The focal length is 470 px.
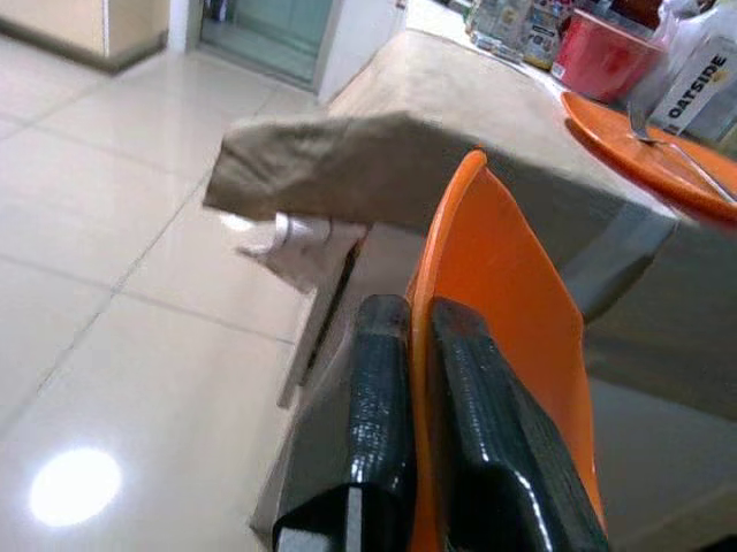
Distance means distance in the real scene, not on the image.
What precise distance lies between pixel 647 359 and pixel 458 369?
0.484 metres

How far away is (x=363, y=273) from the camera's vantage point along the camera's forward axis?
0.418m

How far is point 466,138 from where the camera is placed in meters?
0.328

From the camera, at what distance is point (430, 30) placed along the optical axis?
1.941 feet

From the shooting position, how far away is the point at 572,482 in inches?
2.40

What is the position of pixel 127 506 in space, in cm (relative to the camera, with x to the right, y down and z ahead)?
(-42.4, 40.0, 79.8)

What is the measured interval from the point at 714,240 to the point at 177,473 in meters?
0.898

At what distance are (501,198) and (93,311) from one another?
1135mm

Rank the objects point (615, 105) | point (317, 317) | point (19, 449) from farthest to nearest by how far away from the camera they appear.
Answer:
point (19, 449)
point (615, 105)
point (317, 317)

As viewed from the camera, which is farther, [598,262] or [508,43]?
[508,43]

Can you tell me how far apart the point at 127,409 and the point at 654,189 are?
96.1cm

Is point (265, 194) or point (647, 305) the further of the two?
point (647, 305)

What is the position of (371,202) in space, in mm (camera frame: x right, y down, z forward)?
(-2, -55, 358)

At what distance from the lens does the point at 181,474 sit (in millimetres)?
865

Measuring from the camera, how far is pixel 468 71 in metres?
0.481

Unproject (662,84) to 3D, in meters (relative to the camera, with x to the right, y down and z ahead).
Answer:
(0.389, -0.257, 0.623)

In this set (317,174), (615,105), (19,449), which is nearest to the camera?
(317,174)

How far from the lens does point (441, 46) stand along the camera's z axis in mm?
539

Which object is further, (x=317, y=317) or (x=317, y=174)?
(x=317, y=317)

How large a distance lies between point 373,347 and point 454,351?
0.041 ft

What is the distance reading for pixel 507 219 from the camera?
170 millimetres

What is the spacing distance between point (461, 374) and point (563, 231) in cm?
33.6

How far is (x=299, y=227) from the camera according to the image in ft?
1.162
